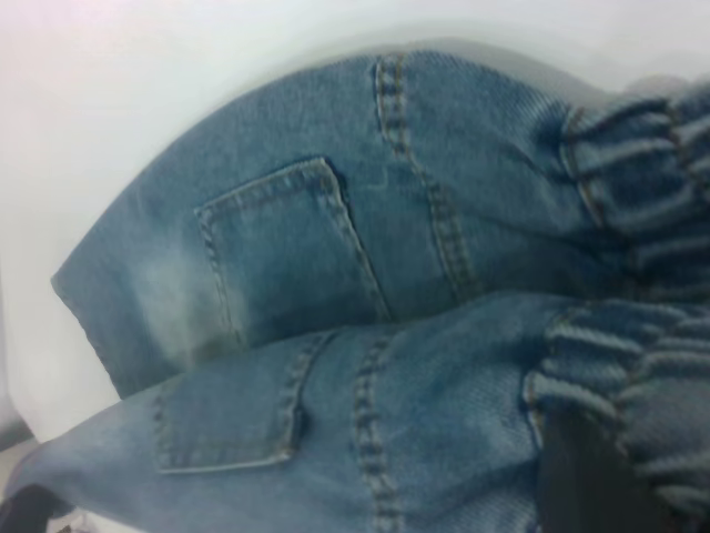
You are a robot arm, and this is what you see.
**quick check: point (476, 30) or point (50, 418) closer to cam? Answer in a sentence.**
Point (476, 30) is closer.

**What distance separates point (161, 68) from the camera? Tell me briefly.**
28.5 cm from the camera.

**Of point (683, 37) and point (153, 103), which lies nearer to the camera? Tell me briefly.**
Should be point (683, 37).

